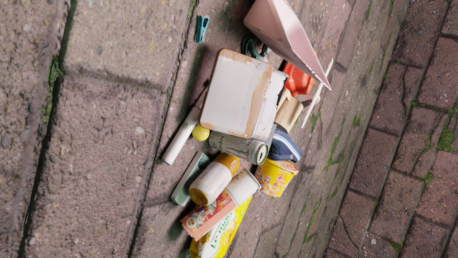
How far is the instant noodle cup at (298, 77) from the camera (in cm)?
120.6
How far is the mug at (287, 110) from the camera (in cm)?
117.9
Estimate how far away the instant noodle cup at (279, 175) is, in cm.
121.9
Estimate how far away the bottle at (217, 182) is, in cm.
91.9
